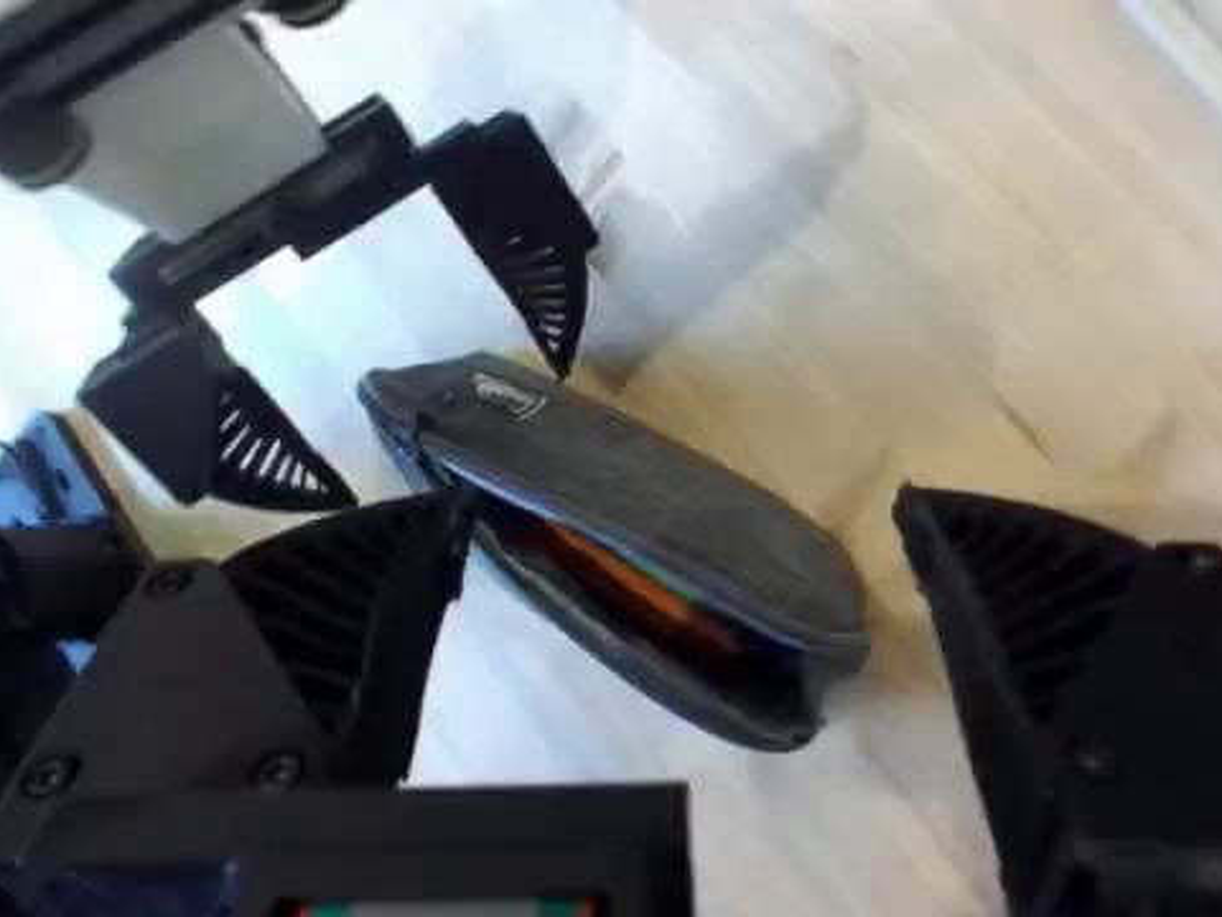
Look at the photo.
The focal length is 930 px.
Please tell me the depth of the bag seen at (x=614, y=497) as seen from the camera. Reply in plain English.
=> 0.349 meters from the camera.
